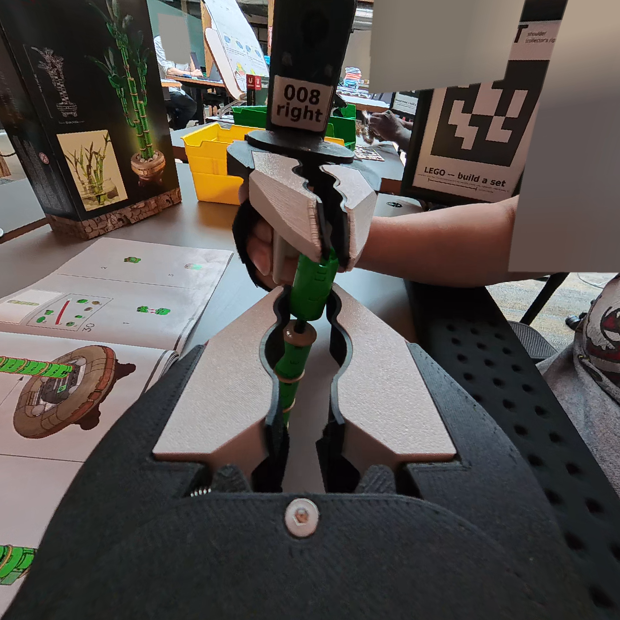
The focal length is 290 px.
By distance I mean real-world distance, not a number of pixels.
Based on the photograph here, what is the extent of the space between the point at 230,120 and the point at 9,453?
4.636 ft

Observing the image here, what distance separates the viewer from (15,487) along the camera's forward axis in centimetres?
16.1

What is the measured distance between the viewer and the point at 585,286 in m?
2.00

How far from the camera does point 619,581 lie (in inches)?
5.52

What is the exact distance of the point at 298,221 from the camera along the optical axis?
0.373 ft

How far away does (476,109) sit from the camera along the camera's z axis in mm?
536

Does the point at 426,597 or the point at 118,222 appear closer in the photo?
the point at 426,597

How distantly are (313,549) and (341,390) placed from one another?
3.7 centimetres

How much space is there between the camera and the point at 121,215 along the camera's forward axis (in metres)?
0.42

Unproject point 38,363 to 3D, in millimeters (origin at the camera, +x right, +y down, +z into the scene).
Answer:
(-199, 40, 216)

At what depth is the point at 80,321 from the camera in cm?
26.2

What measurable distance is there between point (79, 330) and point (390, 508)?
295mm

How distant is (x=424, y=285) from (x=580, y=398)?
0.575ft

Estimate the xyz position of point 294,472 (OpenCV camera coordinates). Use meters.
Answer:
(-0.009, 0.104, 0.185)

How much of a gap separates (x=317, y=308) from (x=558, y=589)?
9.8 centimetres

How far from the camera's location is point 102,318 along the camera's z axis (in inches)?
10.56

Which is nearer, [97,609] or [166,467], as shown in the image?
[97,609]

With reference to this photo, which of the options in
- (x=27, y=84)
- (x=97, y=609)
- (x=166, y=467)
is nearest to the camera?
(x=97, y=609)

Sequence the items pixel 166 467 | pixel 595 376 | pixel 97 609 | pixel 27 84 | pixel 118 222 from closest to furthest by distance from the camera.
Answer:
pixel 97 609, pixel 166 467, pixel 595 376, pixel 27 84, pixel 118 222

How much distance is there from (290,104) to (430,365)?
0.653 feet

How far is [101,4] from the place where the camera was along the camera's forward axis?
33.3cm

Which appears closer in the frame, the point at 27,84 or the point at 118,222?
the point at 27,84

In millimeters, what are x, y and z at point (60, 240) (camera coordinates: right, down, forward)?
(-320, -88, 380)
